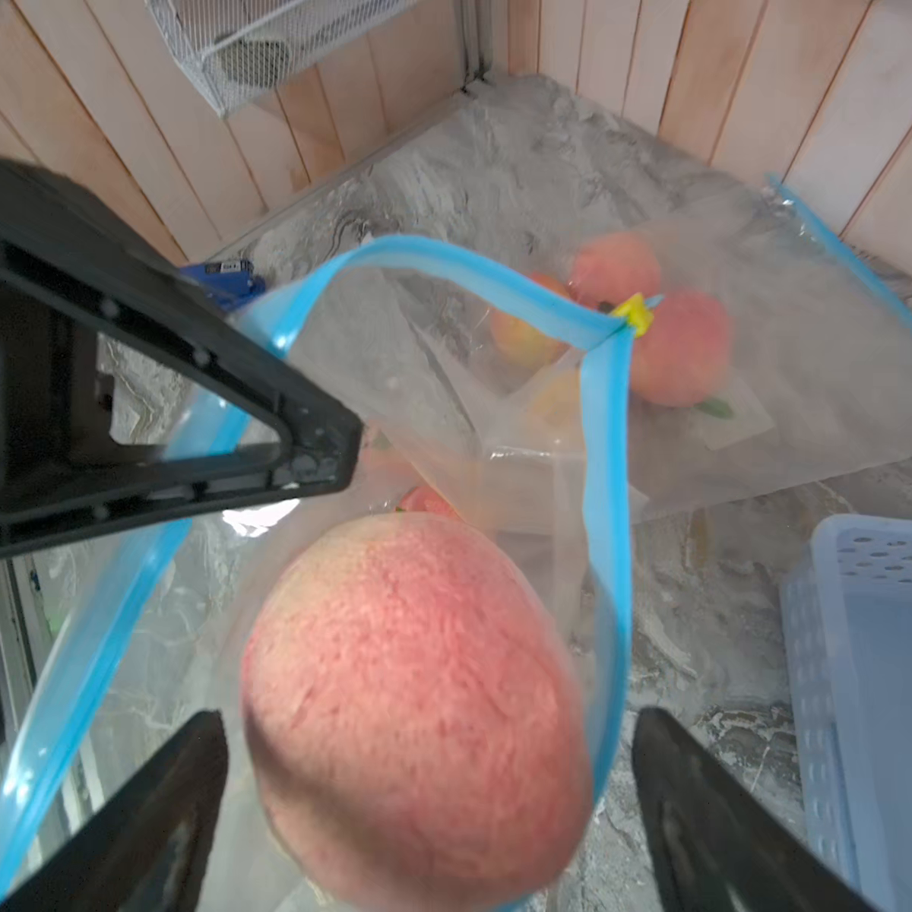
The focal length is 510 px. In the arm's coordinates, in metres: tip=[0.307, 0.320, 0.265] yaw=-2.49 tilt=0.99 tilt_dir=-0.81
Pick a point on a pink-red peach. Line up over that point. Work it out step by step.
Pink-red peach: pixel (410, 710)
Going straight down, the gripper lands at: (434, 740)
Error right in the picture: about -0.001 m
Error up in the picture: about 0.003 m
Picture right, in the arm's axes = (cos(yaw), sin(yaw)) = (cos(-2.49), sin(-2.49)) = (-0.795, -0.606)
Picture up, in the arm's axes = (-sin(yaw), cos(yaw)) = (0.606, -0.795)
Move = error right * picture right + error up * picture up = -0.001 * (-0.795, -0.606) + 0.003 * (0.606, -0.795) = (0.003, -0.002) m
Target = tip + move = (0.307, 0.320) + (0.003, -0.002) = (0.310, 0.318) m
Length of the move = sqrt(0.003^2 + (-0.002)^2) = 0.004 m
Lined up already (within 0.02 m)? 0.004 < 0.02, so yes
